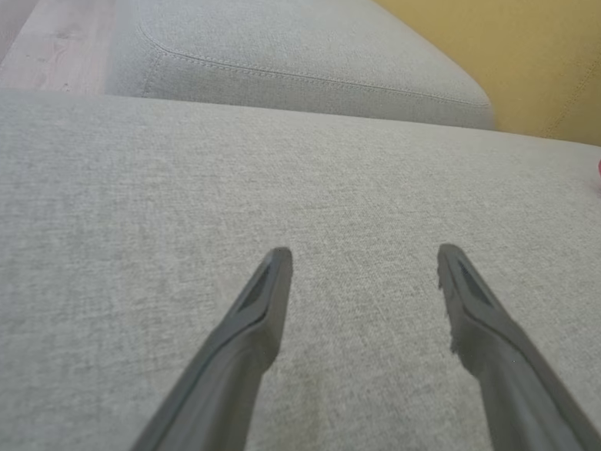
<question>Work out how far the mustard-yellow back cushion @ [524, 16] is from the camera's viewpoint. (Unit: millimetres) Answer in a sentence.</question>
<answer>The depth is 593 millimeters.</answer>
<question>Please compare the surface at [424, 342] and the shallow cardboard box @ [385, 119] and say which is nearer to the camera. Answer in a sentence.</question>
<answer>I can't spot any shallow cardboard box.</answer>
